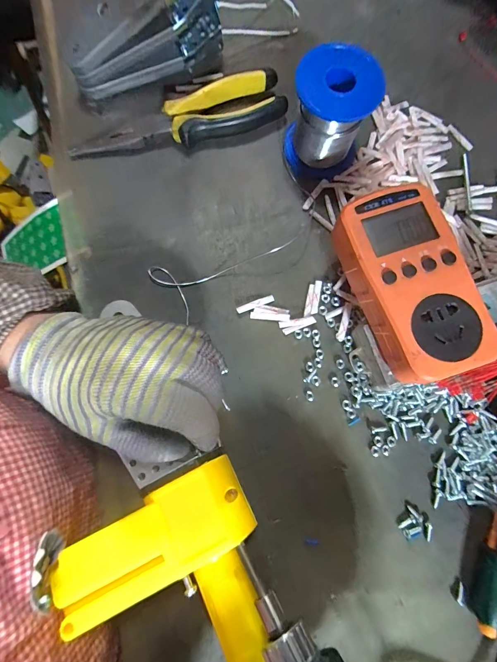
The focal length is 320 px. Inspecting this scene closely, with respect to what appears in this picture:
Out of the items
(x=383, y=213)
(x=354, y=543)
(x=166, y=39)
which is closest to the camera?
(x=383, y=213)

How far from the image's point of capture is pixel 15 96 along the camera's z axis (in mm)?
1429

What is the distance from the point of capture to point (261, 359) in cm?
25.0

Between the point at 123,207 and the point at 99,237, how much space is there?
0.034 meters

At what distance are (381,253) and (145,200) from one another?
0.197 meters

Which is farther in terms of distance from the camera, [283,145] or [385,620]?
[283,145]

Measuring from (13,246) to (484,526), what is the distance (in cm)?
45.7

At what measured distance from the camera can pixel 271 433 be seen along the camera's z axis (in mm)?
242

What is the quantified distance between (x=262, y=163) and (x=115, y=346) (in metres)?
0.207

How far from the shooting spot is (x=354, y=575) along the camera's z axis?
22.4 centimetres

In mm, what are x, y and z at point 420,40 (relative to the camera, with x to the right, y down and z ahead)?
(164, -277, 301)

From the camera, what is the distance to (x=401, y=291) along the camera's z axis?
192 mm

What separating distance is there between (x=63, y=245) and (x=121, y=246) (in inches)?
2.08

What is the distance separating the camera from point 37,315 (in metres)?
0.205

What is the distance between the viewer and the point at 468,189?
0.272 metres

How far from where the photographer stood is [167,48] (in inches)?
10.18

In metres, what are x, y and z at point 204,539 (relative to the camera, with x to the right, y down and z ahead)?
(-0.024, 0.117, 0.176)

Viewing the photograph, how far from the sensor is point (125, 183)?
0.902 feet

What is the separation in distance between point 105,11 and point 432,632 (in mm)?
503

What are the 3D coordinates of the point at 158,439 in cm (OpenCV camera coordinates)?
(-5.4, 6.5, 19.0)

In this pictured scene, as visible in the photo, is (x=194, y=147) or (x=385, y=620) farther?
(x=194, y=147)

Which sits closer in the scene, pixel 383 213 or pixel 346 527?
pixel 383 213

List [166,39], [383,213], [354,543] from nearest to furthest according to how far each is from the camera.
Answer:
[383,213] < [354,543] < [166,39]
